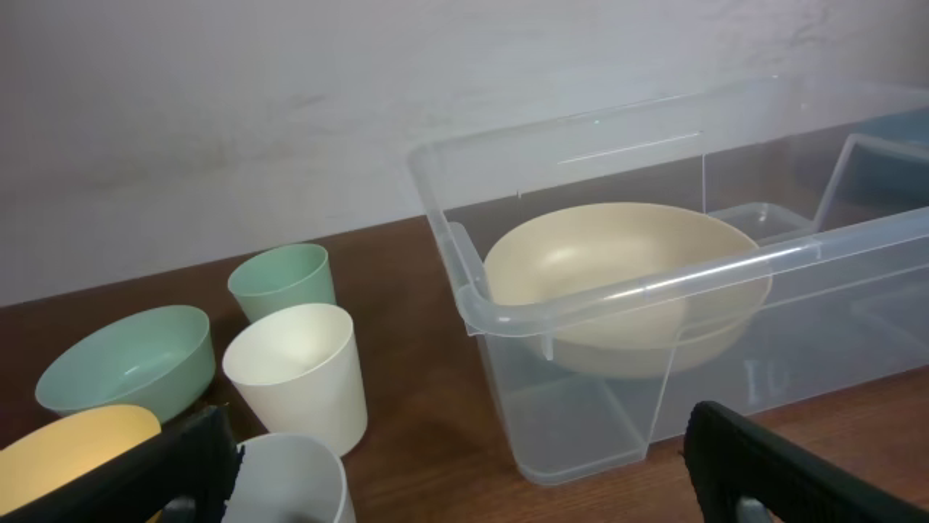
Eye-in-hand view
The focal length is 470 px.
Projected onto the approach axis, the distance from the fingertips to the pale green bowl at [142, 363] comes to 26.1 cm.
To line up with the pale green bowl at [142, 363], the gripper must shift left.
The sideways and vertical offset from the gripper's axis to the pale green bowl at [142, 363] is 28.6 cm to the left and 19.1 cm down.
